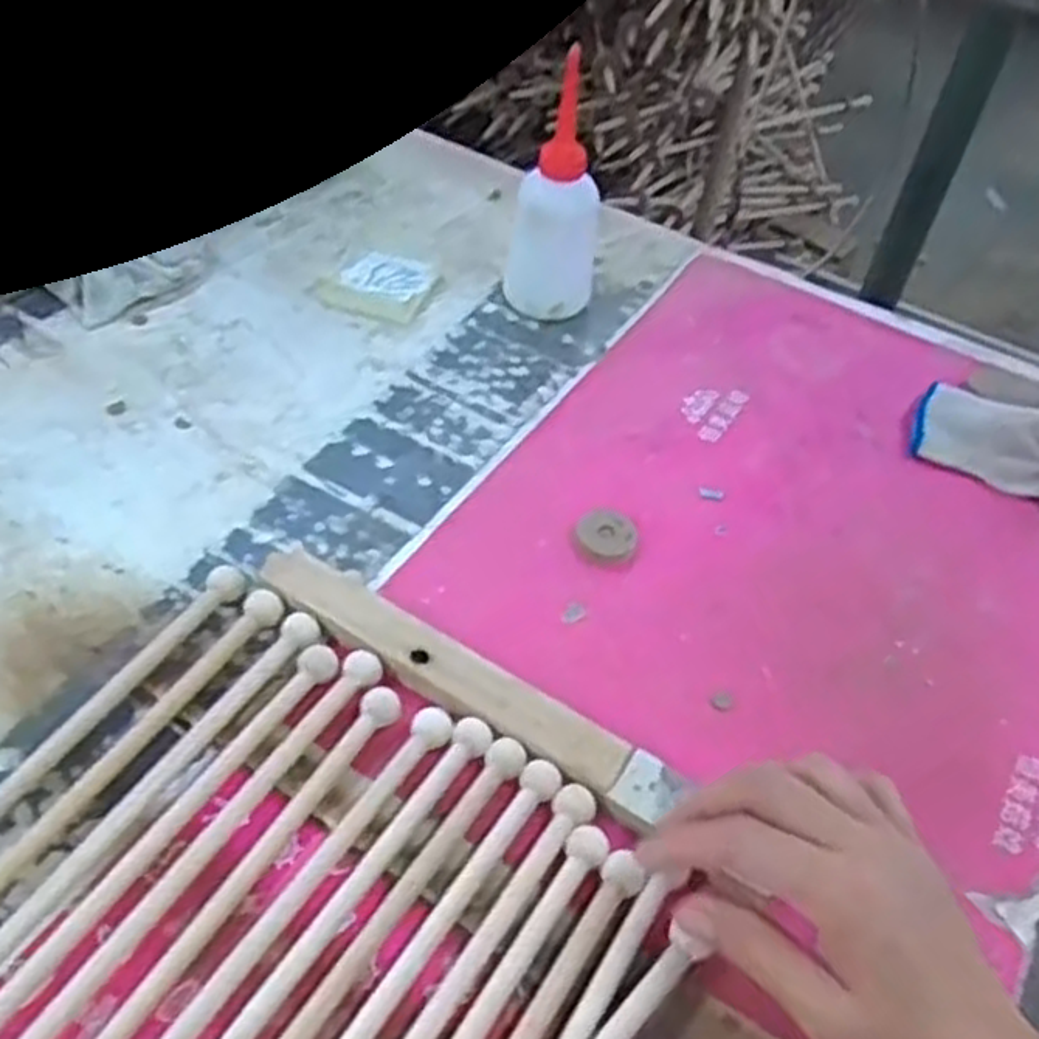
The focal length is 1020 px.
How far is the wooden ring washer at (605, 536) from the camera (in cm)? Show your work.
Edges: (572, 536), (638, 536)
True size ≈ 3.8 cm
Apparent size = 638 - 572 = 66 px
Depth = focal length × true size / apparent size = 1020 × 3.8 / 66 = 58.7 cm
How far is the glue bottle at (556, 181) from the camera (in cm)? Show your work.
Edges: (578, 44), (532, 319)
True size ≈ 18.6 cm
Apparent size = √((578 - 532)² + (319 - 44)²) = 279 px
Depth = focal length × true size / apparent size = 1020 × 18.6 / 279 = 68.0 cm
